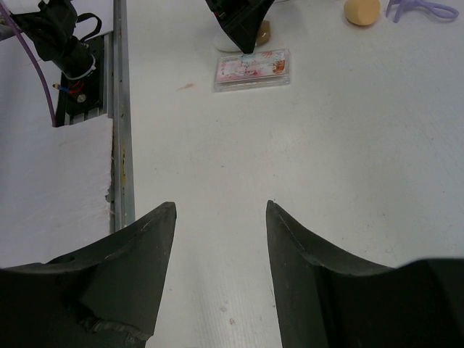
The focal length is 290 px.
From the lens, the beige sponge seen at [361, 12] is about 41 cm away.
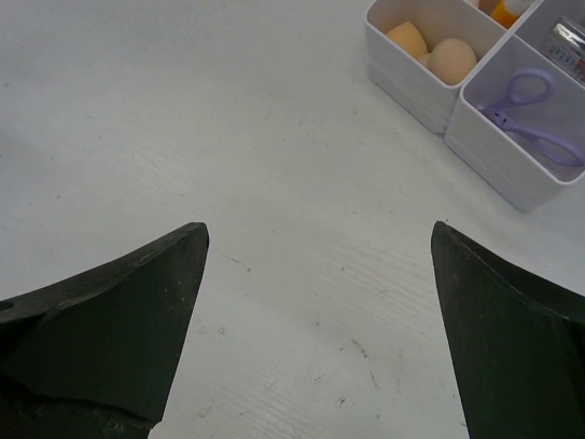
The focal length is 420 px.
From the lens, the beige egg sponge seen at [451, 58] is about 30 cm away.
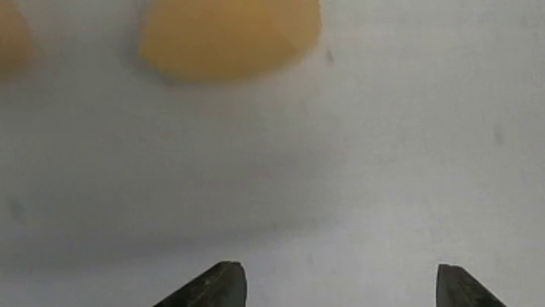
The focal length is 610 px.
From the lens, the beige egg sponge seen at [234, 16] is about 16 cm away.
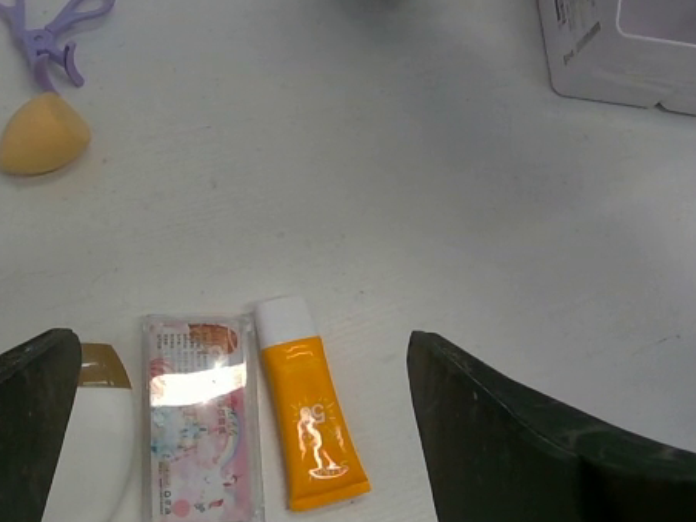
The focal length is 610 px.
From the lens, the pink packet seen at [200, 374] is about 33 cm away.
